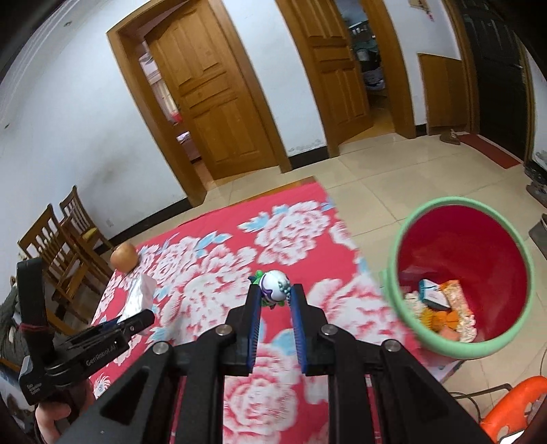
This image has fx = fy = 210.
> Distance of the spot at (433, 269) from the lens?
The spot at (433, 269) sits 34.3 centimeters from the camera.
> The spot at (164, 171) — depth?
In this image, the depth of the spot at (164, 171) is roughly 163.5 centimeters.
> Distance between the spot at (201, 231) and the spot at (214, 290) please
The distance separating the spot at (201, 231) and the spot at (214, 290) is roughly 16.8 centimeters.
> What's the z-distance of the spot at (201, 231) from the camera?
Looking through the camera, the spot at (201, 231) is about 40.7 centimeters away.
> What distance separates the spot at (214, 290) from the camera?
The camera sees the spot at (214, 290) at a depth of 27.7 centimeters.
> How far is the spot at (162, 221) from where the picture was taken?
The spot at (162, 221) has a depth from the camera of 195.8 centimeters.
